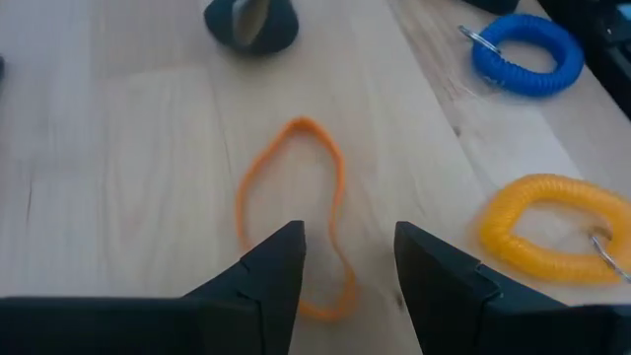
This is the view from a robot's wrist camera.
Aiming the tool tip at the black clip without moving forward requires 0.038 m to the left and 0.072 m up.
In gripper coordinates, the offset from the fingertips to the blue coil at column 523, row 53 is 0.092 m to the right, 0.061 m up and 0.075 m forward.
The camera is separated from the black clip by 0.130 m.
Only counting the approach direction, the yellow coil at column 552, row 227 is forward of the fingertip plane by 0.013 m.
